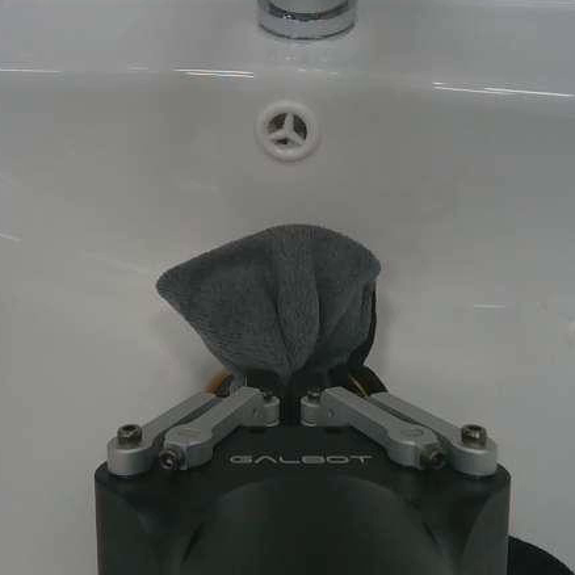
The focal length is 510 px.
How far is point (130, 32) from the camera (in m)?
0.245
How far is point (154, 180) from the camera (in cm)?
24.3
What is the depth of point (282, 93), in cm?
21.7
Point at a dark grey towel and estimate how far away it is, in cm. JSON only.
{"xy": [299, 298], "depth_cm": 18.0}
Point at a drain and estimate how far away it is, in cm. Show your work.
Pixel: (285, 129)
Edge pixels: (276, 103), (298, 159)
Size in the image = √((298 − 276)² + (159 − 103)²) = 60 px
True size ≈ 2.6 cm
Depth = focal length × true size / size in the image = 510 × 2.6 / 60 = 22.1 cm
